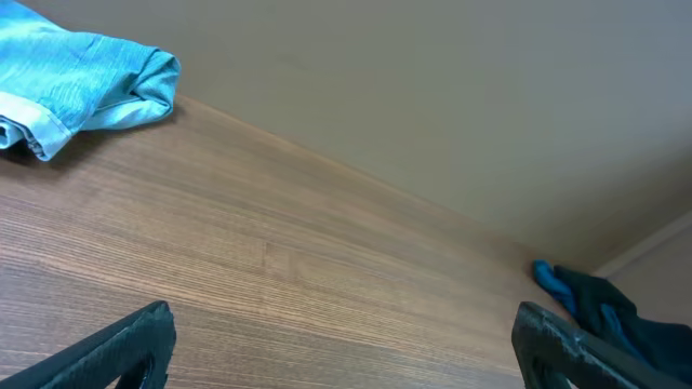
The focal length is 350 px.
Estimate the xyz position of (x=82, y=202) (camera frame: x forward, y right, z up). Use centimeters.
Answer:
(29.4, -22.4, -0.6)

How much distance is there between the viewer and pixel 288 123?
59.4 centimetres

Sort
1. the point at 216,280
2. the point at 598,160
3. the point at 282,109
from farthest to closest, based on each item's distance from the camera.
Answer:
the point at 598,160 > the point at 282,109 > the point at 216,280

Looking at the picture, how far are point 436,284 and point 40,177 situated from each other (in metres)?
0.459

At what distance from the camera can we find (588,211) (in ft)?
2.697

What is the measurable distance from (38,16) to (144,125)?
7.26 inches

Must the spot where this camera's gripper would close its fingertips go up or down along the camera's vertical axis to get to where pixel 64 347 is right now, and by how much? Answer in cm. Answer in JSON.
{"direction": "down", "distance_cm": 5.8}

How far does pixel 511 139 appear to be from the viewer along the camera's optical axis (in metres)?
0.671

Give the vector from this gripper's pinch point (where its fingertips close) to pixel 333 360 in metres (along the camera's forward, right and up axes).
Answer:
(0.210, -0.011, -0.110)

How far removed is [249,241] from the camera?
1.199ft

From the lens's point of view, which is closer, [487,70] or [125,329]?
[125,329]

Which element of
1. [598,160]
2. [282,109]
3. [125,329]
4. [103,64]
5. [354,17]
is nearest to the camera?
[125,329]

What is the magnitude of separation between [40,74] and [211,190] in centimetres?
18.7

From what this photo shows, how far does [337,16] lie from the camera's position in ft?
1.651

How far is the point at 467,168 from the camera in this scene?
69.8 centimetres

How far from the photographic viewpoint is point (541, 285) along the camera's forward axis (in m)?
0.711

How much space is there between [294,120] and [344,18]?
17.7cm

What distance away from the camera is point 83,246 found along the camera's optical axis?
10.41 inches

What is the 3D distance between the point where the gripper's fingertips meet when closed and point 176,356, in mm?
200

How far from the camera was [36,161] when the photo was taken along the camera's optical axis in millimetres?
301

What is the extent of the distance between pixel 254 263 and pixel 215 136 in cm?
22.9

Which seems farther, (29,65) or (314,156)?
(314,156)

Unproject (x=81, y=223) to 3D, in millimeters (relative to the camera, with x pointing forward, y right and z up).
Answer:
(279, -213, -22)

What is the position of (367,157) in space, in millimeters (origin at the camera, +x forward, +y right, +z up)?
(654, 37, 71)

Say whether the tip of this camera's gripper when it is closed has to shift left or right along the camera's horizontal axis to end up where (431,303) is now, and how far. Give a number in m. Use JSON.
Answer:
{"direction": "right", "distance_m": 0.111}

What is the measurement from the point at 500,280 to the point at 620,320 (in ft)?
0.814

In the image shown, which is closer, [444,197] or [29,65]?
[29,65]
